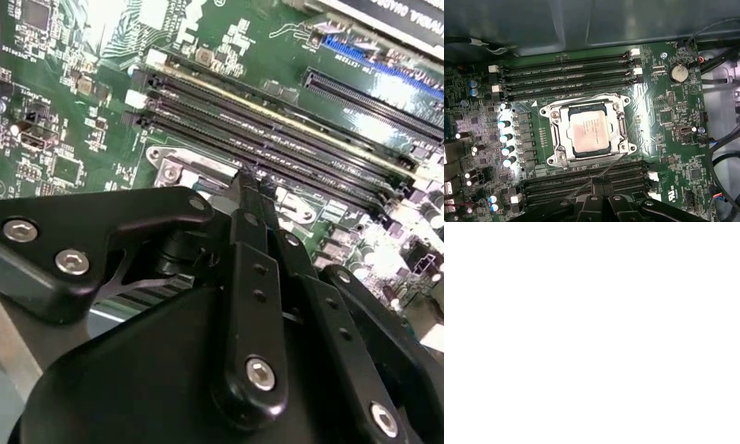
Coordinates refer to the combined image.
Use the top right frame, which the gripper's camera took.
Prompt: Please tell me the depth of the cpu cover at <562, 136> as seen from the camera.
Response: 7.9 inches

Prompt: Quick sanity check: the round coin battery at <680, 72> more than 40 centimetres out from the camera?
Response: no

